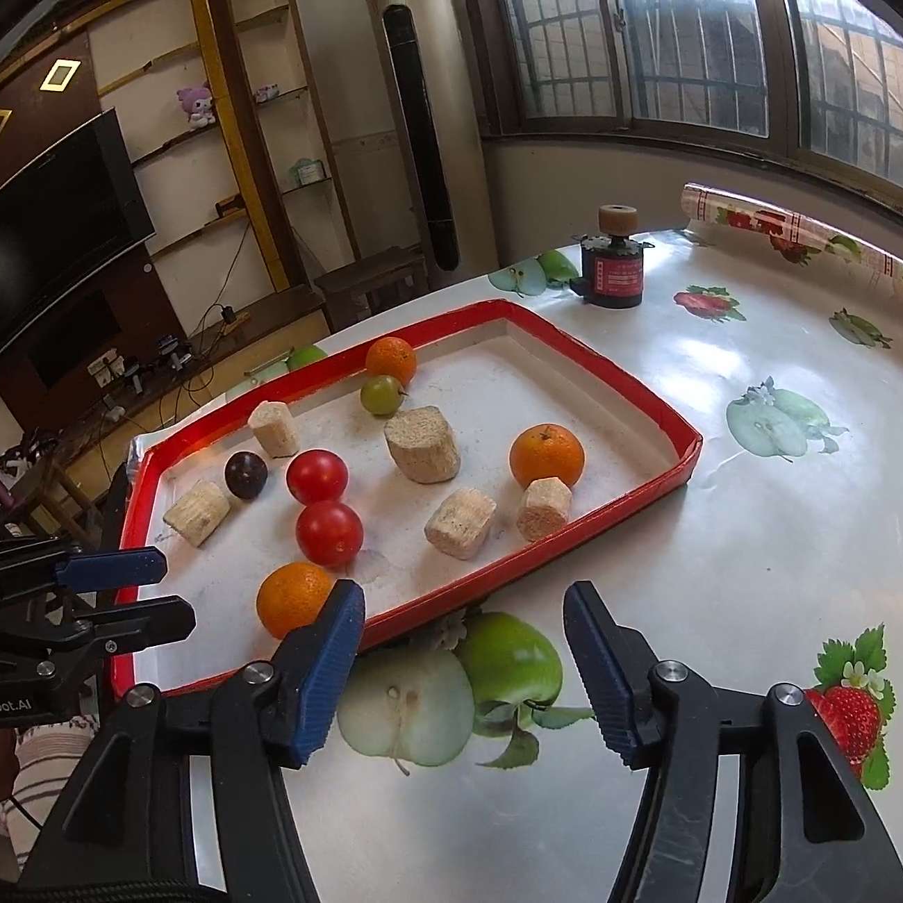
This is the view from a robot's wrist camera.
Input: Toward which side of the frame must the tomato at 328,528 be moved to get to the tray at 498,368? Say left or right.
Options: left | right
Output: right
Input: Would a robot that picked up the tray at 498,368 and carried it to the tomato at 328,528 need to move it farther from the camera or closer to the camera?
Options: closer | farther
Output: closer
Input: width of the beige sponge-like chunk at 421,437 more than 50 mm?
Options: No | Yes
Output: No
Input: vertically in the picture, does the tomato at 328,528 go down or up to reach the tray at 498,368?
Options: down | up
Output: up
